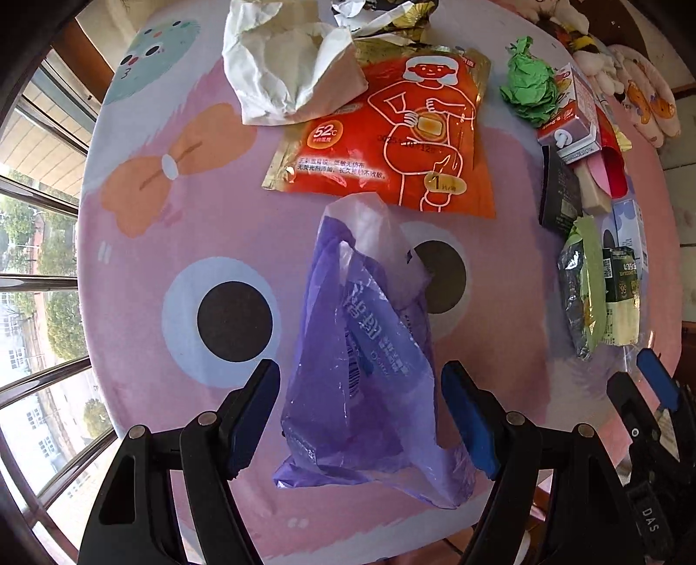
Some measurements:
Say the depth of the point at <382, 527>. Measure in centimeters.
around 13.6 cm
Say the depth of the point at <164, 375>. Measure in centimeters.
around 11.0 cm
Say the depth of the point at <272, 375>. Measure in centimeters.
around 10.1 cm
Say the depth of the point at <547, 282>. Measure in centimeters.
around 15.6 cm
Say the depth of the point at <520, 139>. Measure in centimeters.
around 15.3 cm
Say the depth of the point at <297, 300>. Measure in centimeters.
around 12.4 cm
